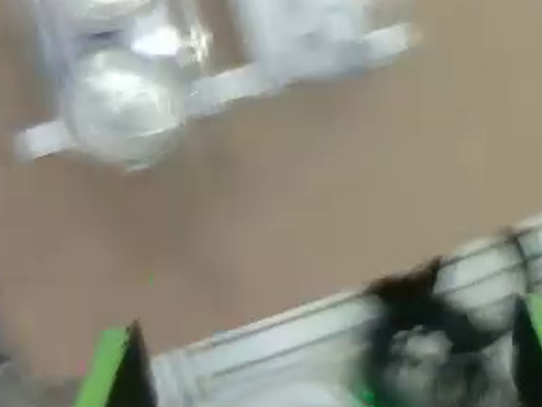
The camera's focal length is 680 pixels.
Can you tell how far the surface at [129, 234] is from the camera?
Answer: 41.9 centimeters
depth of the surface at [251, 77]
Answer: 40.7 centimeters
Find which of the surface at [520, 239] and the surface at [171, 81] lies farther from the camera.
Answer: the surface at [520, 239]
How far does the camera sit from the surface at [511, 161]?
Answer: 46.6 centimeters
